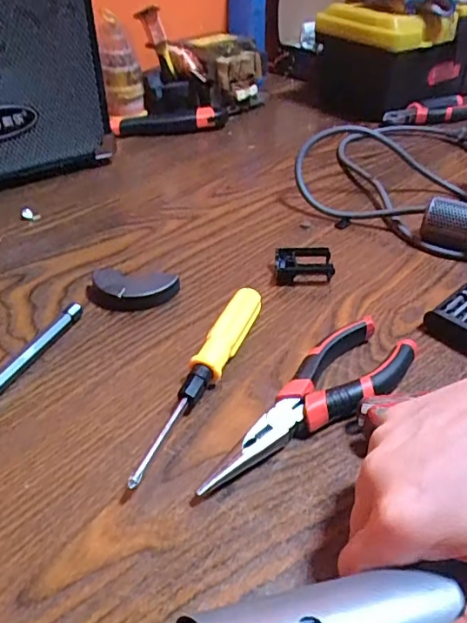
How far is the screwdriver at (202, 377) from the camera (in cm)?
31.2
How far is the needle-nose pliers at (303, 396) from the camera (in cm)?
30.0
